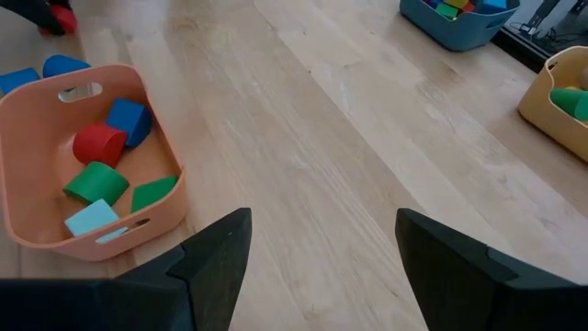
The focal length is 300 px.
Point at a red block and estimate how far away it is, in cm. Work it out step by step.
Pixel: (98, 142)
Edge pixels: (93, 160), (104, 124)
Span in pixels = √((104 - 93)² + (160 - 124)²) = 38 px
Physical span ≈ 3.2 cm
Distance = focal length · physical span / span in pixels = 300 · 3.2 / 38 = 25.3 cm
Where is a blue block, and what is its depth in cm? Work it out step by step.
Pixel: (130, 116)
Edge pixels: (114, 104), (145, 136)
Span in pixels = √((145 - 114)² + (136 - 104)²) = 45 px
Physical span ≈ 3.8 cm
Distance = focal length · physical span / span in pixels = 300 · 3.8 / 45 = 25.3 cm
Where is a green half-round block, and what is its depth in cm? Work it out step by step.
Pixel: (98, 183)
Edge pixels: (81, 172), (113, 203)
Span in pixels = √((113 - 81)² + (203 - 172)²) = 45 px
Physical span ≈ 3.4 cm
Distance = focal length · physical span / span in pixels = 300 · 3.4 / 45 = 22.7 cm
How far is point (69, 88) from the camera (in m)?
0.249
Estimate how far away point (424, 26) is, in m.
0.437
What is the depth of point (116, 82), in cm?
26.4
